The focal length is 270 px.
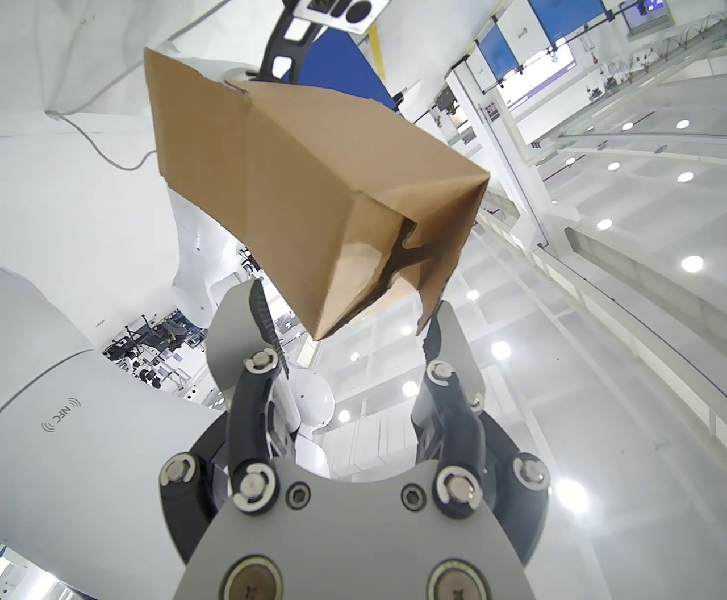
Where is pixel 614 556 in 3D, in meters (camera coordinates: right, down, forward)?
(2.785, 2.661, 2.488)

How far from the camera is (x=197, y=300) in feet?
1.453

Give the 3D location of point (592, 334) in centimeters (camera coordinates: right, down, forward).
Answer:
(399.2, 45.3, 437.5)

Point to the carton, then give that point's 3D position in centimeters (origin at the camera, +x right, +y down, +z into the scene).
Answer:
[318, 199], at (-1.3, -3.9, 9.7)

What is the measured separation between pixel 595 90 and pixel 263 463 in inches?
347.82

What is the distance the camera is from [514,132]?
5481 mm

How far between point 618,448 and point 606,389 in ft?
2.866

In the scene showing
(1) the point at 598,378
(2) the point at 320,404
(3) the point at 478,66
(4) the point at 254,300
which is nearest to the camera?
(4) the point at 254,300

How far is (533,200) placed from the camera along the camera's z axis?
587.2 centimetres

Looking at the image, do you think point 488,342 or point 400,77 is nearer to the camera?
point 400,77

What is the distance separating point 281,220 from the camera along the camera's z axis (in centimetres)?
11.9

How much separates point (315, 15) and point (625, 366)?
550.2cm

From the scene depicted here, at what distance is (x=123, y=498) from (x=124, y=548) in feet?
0.141

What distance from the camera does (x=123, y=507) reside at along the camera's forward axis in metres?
0.235

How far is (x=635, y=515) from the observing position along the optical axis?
2.617 m

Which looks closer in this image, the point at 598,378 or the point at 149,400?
the point at 149,400

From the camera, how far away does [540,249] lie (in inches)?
226.47

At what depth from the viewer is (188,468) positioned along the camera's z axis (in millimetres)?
74
